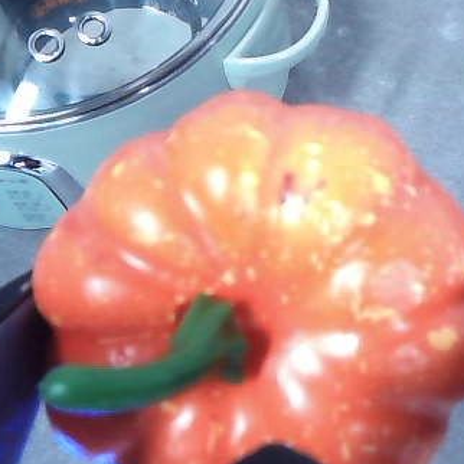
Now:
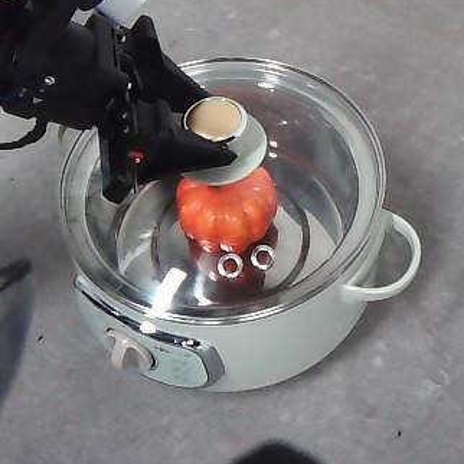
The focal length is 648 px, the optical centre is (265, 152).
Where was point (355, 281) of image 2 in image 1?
[242, 52]
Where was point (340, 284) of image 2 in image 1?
[221, 57]
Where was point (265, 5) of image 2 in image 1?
out of view
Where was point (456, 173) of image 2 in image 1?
out of view
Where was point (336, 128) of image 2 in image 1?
out of view
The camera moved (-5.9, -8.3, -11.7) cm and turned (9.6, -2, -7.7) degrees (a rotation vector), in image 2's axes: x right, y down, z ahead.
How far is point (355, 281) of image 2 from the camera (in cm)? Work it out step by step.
Match in image 1: (242, 52)
Lens distortion: small
With the camera's turn undone = (242, 52) rotated by (-9.6, 2, 7.7) degrees = (271, 160)
Shift in y = 160 − 281 = -121 px
Pixels from centre = 160 − 152 = 8 px
Depth = (focal length × move down − pixels from centre × move ahead) / shift = (648 × (-8.3) − 8 × (-11.7)) / (-121) = (-5378.4 − (-93.6)) / (-121) = -5284.8 / (-121) = 43.7 cm
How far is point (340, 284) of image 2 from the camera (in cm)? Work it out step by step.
Match in image 1: (221, 57)
Lens distortion: small
With the camera's turn undone = (221, 57) rotated by (-9.6, 2, 7.7) degrees = (250, 163)
Shift in y = 163 − 284 = -121 px
Pixels from centre = 163 − 152 = 11 px
Depth = (focal length × move down − pixels from centre × move ahead) / shift = (648 × (-8.3) − 11 × (-11.7)) / (-121) = (-5378.4 − (-128.7)) / (-121) = -5249.7 / (-121) = 43.4 cm
